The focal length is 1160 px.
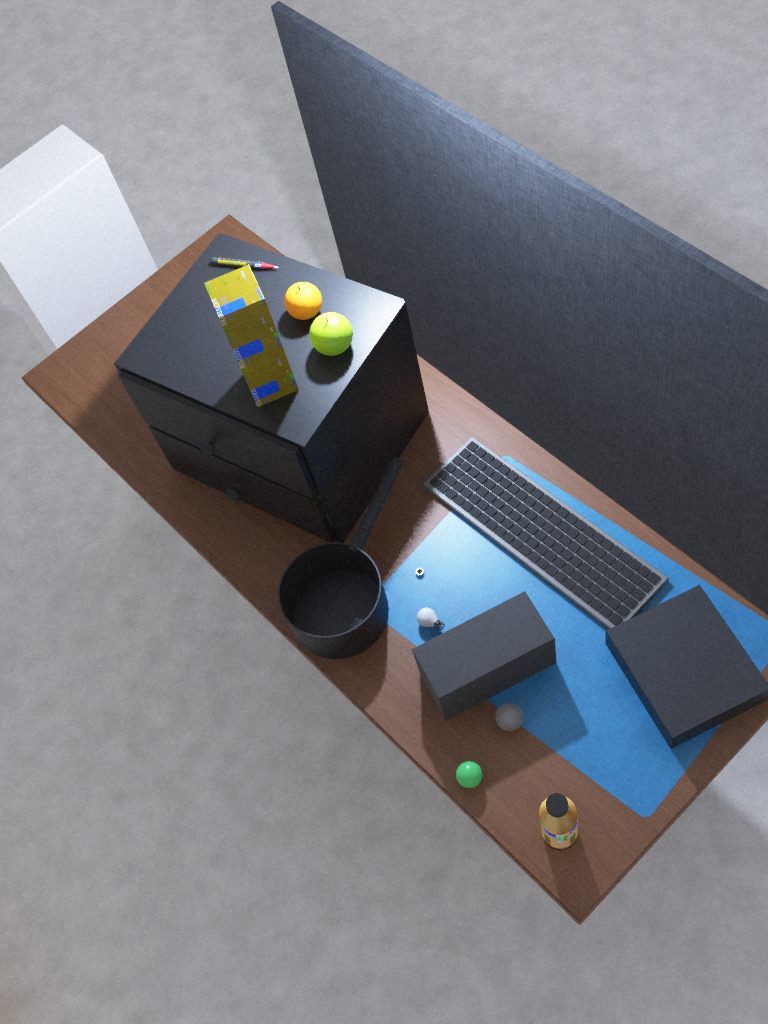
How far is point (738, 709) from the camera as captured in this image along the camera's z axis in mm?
1732

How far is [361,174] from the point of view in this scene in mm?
2419

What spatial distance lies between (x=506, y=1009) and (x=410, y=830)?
0.434 m

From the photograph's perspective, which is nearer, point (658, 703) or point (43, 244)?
point (658, 703)

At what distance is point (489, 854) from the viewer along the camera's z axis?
8.588ft

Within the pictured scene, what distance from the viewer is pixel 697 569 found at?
1886 mm

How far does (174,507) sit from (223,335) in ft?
1.239

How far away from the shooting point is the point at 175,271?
7.856 feet

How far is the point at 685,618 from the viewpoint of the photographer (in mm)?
1792

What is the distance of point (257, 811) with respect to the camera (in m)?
2.751

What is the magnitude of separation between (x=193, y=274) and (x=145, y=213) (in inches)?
78.52

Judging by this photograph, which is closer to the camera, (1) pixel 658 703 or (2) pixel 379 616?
(1) pixel 658 703

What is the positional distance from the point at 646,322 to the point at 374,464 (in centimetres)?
52.4

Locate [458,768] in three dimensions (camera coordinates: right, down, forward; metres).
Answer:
(0.112, 0.387, 1.752)

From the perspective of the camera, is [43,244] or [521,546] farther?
[43,244]

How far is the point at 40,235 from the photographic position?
2.323 metres

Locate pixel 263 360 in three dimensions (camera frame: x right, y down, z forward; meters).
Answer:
(-0.178, -0.224, 1.714)
